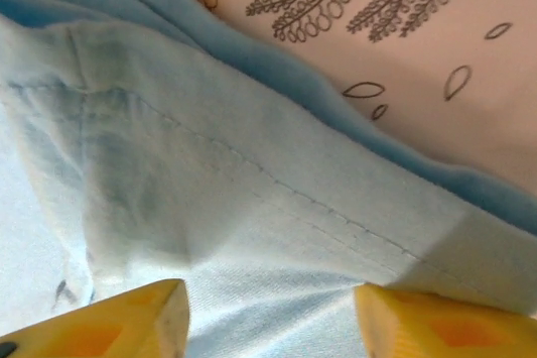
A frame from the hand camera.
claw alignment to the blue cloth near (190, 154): 2 cm to the left, 4 cm up
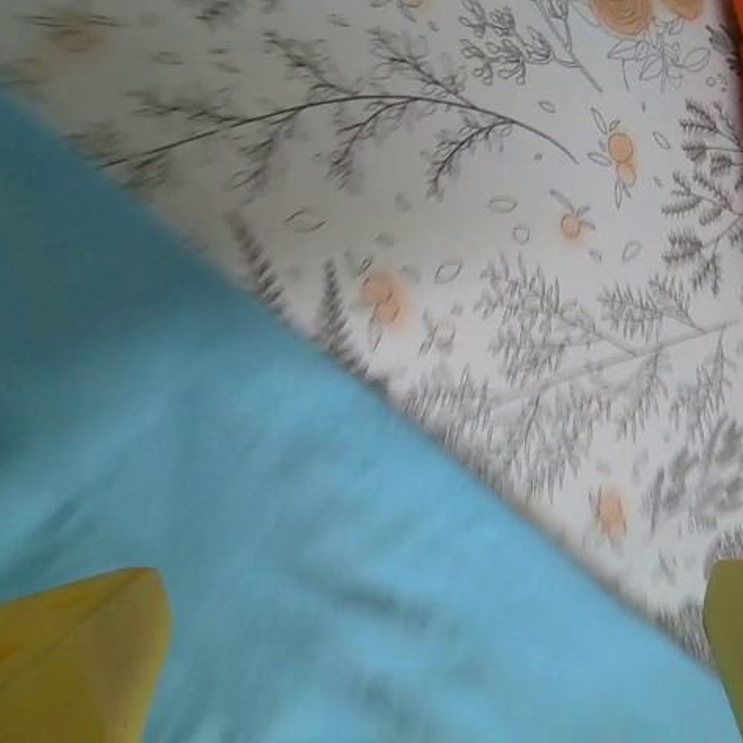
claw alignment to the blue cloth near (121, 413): 7 cm to the left, 0 cm up
